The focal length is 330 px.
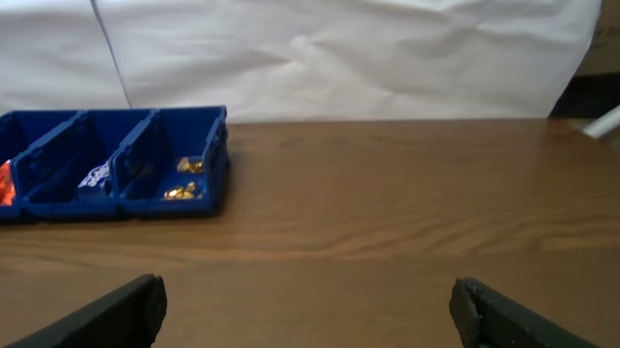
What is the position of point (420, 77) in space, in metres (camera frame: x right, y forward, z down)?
(0.200, 0.589, -0.175)

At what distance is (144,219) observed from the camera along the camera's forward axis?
383 mm

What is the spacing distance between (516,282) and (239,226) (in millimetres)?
288

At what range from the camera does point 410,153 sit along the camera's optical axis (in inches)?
20.45

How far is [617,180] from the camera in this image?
0.453 m

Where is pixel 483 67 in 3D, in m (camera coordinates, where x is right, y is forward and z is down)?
(0.311, 0.583, -0.192)

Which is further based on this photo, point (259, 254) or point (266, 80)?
point (266, 80)

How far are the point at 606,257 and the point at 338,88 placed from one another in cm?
43.5

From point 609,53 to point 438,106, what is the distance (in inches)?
16.06

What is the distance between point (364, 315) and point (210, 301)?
0.136 m

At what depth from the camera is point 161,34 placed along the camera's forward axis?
0.521m

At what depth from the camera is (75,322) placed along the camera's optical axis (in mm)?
65

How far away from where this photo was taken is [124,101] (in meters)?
0.578

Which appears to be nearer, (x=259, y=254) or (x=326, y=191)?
(x=259, y=254)

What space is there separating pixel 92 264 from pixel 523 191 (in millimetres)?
521

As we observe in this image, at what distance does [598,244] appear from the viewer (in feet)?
1.140

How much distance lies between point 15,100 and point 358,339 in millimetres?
689

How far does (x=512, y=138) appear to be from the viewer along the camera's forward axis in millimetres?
565

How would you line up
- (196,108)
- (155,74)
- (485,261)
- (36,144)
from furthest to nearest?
(155,74) > (196,108) > (36,144) > (485,261)

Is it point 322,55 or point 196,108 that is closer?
point 196,108

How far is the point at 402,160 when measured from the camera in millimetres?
501

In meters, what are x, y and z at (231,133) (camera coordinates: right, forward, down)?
(-0.139, 0.579, -0.071)

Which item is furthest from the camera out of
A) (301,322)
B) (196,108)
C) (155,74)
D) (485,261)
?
(155,74)
